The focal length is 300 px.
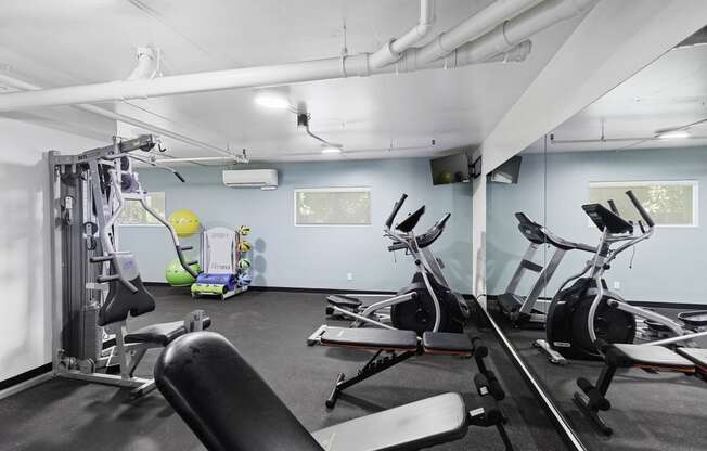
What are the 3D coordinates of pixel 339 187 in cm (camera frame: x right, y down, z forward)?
(-26, -75, 579)

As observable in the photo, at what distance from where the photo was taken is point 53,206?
2781mm

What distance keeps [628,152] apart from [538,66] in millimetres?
972

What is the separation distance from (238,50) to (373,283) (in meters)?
4.42

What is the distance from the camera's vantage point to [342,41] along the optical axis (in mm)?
1929

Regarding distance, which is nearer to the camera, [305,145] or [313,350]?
[313,350]

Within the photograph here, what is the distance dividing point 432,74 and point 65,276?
3.76 meters

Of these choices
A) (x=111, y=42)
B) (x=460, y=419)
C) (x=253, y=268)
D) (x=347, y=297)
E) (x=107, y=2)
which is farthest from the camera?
(x=253, y=268)

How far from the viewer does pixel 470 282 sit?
536 centimetres

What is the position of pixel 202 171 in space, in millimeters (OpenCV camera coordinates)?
(-3196, -1134, 6305)

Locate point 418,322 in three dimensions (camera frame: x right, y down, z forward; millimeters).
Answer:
(758, 1140, 3506)

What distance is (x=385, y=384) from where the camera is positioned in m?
2.62

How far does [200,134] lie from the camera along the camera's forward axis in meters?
4.19

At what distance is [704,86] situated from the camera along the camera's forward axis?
1.22 meters

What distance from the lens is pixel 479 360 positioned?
2053 millimetres

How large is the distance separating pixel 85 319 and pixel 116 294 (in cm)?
66

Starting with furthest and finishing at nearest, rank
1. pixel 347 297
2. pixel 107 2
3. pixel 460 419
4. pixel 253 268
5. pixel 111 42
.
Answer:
pixel 253 268 → pixel 347 297 → pixel 111 42 → pixel 107 2 → pixel 460 419

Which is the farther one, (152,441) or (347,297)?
(347,297)

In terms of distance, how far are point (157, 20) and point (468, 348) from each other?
9.56 feet

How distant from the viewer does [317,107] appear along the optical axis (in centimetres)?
312

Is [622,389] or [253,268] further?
[253,268]

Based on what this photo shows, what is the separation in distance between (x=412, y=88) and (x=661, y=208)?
6.25 feet

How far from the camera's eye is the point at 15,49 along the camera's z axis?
78.2 inches
